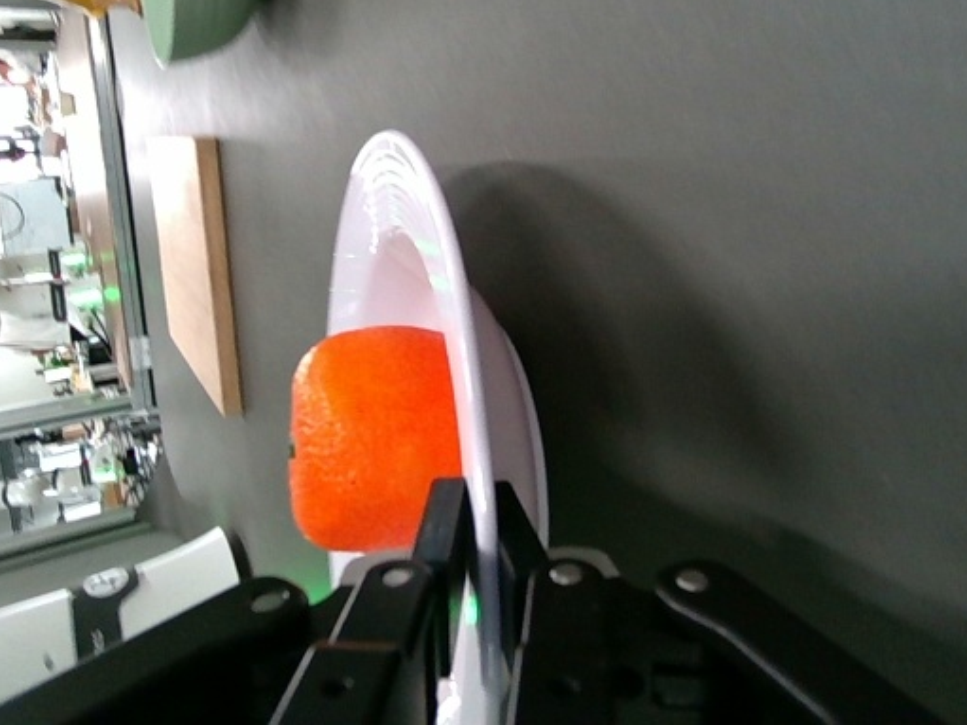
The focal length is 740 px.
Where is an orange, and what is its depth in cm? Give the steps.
Position in the image: (375, 411)
Edge pixels: (375, 328), (375, 549)
Size in the image = 549 - 328 = 221 px
Real size ≈ 5.8 cm
Distance = focal length · real size / size in the image = 740 · 5.8 / 221 = 19.4 cm
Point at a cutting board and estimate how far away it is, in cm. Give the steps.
Position in the image: (186, 165)
Edge pixels: (182, 137), (206, 393)
Size in the image = √((206 - 182)² + (393 - 137)²) = 257 px
Real size ≈ 24.1 cm
Distance = focal length · real size / size in the image = 740 · 24.1 / 257 = 69.4 cm
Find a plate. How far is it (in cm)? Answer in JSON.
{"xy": [400, 269], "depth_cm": 23.6}
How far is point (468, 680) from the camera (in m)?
0.153
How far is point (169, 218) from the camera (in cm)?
77.4
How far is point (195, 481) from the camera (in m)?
0.956
